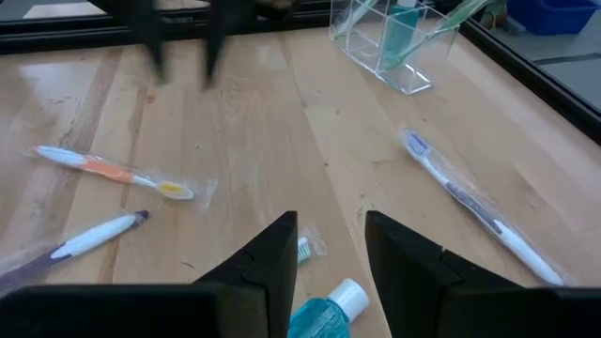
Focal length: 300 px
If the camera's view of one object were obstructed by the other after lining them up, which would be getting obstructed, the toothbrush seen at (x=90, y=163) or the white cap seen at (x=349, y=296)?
the toothbrush
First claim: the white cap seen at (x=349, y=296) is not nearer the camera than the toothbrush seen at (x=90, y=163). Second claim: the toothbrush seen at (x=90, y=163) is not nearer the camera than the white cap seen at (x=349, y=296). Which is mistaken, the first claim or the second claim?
the first claim
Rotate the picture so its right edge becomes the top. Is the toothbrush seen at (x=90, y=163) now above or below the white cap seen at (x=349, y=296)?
below
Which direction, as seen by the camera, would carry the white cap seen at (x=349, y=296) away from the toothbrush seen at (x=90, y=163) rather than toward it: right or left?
right
